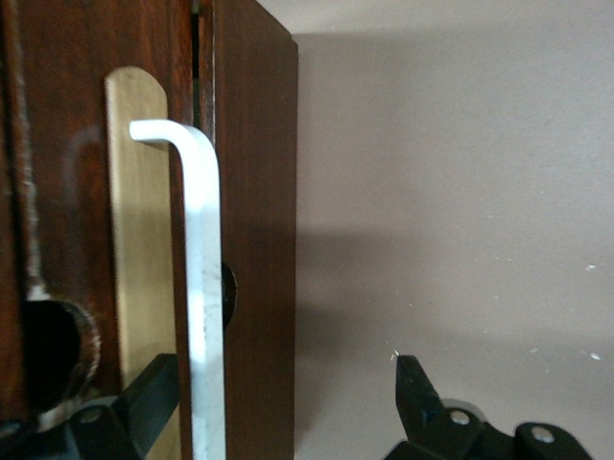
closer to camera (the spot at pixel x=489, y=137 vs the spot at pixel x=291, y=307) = spot at pixel x=489, y=137
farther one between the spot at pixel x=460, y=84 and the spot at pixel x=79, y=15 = spot at pixel x=460, y=84
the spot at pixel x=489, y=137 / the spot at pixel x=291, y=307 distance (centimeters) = 19
